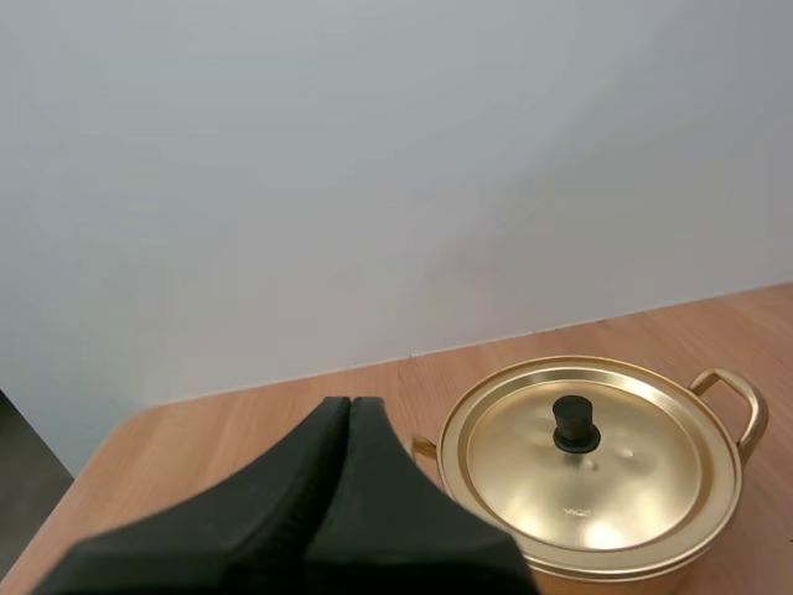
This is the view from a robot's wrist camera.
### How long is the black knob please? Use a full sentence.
Measured along its longest side, the black knob is about 0.032 m.

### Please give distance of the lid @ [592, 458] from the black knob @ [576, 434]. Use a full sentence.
The actual distance between the lid @ [592, 458] and the black knob @ [576, 434] is close to 0.015 m.

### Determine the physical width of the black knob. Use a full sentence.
Side to side, the width of the black knob is about 0.020 m.

